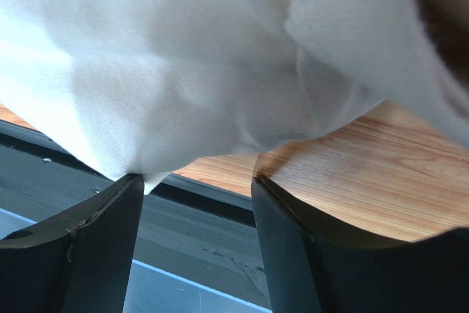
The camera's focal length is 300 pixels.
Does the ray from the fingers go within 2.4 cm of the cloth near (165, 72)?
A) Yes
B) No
B
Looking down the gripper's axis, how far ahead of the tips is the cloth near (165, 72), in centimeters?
0.9 cm
